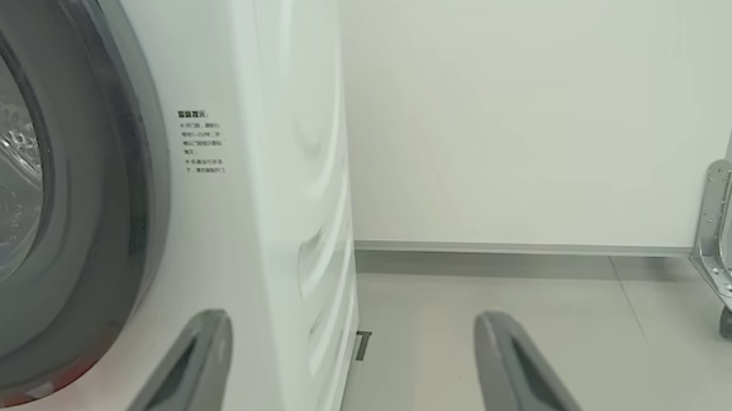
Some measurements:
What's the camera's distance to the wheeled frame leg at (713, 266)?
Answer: approx. 0.975 metres
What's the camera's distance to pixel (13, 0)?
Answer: approx. 0.379 metres
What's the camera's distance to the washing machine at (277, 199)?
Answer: approx. 0.484 metres
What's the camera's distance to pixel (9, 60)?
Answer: approx. 0.400 metres
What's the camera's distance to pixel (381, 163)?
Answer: approx. 1.036 metres
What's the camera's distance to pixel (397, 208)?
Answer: approx. 1.058 metres
